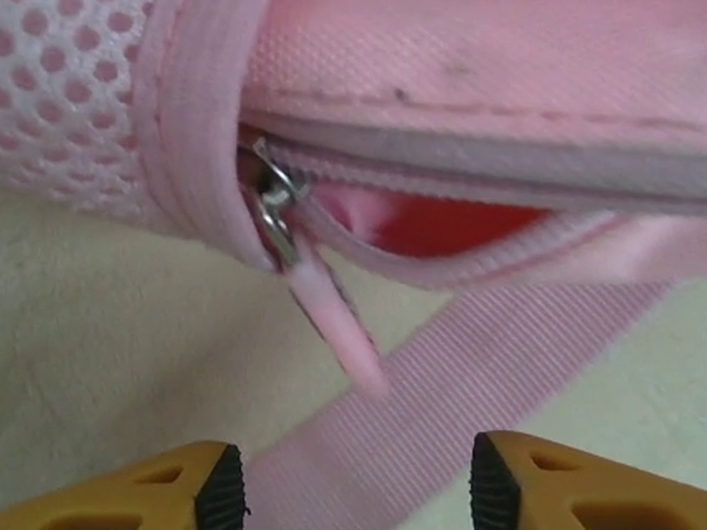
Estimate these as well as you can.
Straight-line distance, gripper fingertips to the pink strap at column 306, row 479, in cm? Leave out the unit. 5.7
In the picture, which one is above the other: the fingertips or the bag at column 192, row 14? the bag at column 192, row 14
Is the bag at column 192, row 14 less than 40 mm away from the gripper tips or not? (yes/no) no
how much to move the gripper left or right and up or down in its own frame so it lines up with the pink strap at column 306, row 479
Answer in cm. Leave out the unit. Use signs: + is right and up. (-1.0, -4.3)
